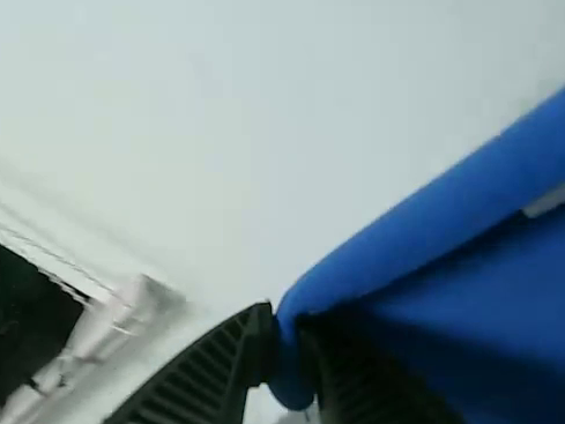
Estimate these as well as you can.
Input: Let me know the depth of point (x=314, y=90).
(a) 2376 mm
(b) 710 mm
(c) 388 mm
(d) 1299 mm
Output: c
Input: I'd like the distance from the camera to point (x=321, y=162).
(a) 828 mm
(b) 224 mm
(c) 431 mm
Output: c
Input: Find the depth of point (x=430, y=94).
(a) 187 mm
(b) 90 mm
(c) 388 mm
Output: c
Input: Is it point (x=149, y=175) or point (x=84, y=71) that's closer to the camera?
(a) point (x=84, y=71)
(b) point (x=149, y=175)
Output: a
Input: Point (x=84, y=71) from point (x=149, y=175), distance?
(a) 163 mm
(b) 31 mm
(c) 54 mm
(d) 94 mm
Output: d
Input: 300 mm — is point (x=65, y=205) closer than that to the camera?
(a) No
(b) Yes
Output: a
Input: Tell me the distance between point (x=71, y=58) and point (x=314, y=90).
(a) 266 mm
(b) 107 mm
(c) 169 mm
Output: c
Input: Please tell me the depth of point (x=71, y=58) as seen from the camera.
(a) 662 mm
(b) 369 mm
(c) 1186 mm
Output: b
